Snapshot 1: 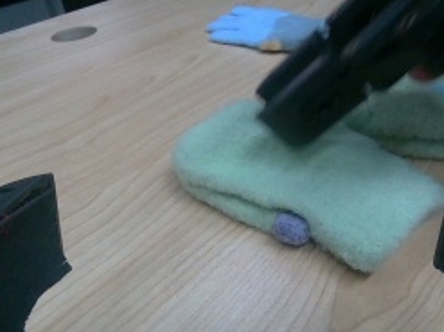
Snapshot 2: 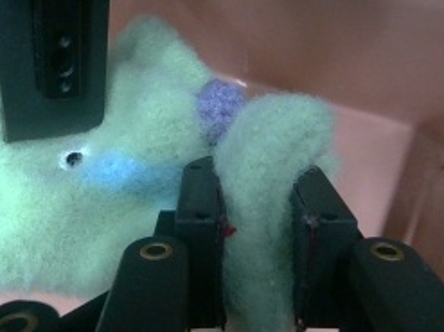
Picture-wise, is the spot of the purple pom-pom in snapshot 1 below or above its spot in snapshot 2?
below
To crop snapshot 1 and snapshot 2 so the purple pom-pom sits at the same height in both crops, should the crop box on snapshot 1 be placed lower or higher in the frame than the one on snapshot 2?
lower
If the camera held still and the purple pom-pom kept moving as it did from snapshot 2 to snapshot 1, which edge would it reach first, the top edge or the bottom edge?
the bottom edge
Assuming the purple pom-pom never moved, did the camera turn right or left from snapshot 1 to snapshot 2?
right
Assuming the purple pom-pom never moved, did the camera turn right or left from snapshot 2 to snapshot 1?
left
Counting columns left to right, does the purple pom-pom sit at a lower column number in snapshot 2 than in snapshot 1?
yes
